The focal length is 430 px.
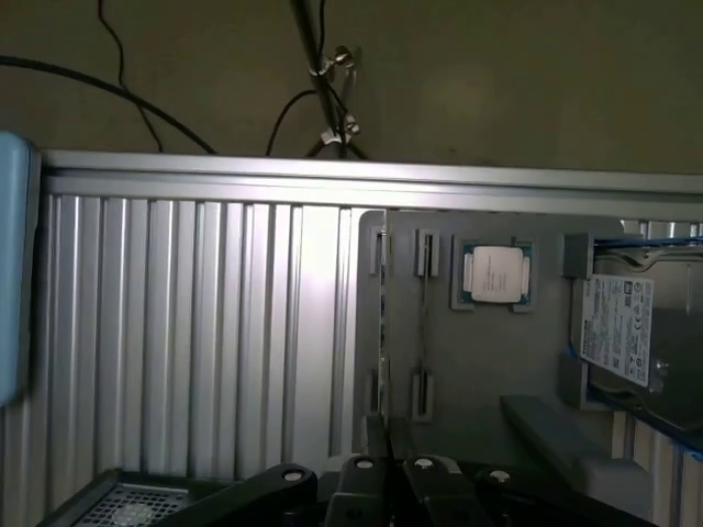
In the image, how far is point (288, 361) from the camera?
35.9 cm

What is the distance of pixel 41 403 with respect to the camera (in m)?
0.357

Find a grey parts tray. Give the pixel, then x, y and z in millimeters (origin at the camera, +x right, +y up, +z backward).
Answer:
[516, 363], at (132, -76, -342)

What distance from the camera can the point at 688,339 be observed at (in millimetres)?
214

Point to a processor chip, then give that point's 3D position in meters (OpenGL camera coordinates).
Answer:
[497,273], at (0.111, -0.004, -0.327)

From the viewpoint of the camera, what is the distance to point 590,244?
300 millimetres

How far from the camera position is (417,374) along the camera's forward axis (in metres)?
0.327

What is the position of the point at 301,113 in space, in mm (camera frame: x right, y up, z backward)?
(-137, 433, -1205)

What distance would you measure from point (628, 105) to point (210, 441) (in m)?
1.362

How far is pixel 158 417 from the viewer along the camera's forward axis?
35.7 cm

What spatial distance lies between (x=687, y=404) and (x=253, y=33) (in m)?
1.330

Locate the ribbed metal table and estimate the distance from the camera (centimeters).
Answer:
[199,331], 35.9 centimeters

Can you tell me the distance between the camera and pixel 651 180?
0.342m

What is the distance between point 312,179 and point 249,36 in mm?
1080

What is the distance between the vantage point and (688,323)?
21.4 centimetres

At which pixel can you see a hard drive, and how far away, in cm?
[621,331], 26.8 cm

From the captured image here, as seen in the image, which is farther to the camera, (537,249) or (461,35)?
(461,35)

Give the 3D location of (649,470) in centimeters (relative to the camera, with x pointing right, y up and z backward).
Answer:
(24.4, -16.5, -34.9)

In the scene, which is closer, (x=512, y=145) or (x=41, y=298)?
(x=41, y=298)

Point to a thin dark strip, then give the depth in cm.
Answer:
(423, 318), 34.2 cm

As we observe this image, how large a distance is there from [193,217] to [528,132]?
1.104m

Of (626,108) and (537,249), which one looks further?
(626,108)
